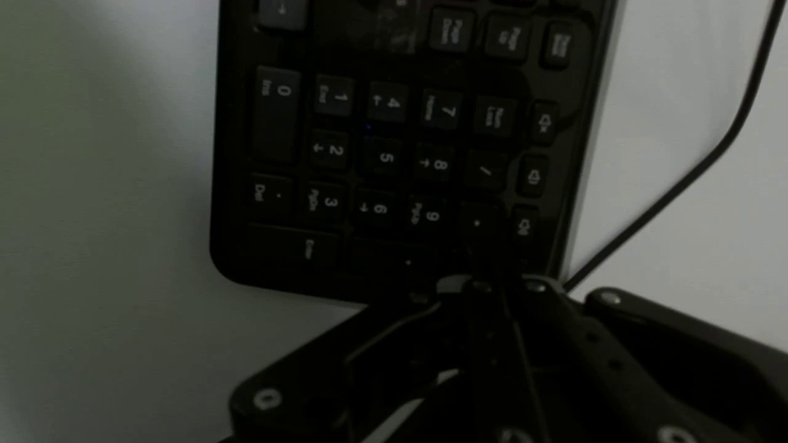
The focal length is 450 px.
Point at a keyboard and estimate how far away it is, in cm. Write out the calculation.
Location: (406, 105)
Edges: (214, 151), (585, 151)
Apparent size = 585 - 214 = 371 px
Actual size ≈ 13.6 cm
Depth = focal length * actual size / apparent size = 450 * 13.6 / 371 = 16.5 cm
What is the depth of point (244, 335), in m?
0.196
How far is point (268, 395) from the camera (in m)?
0.086
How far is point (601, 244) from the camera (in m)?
0.194
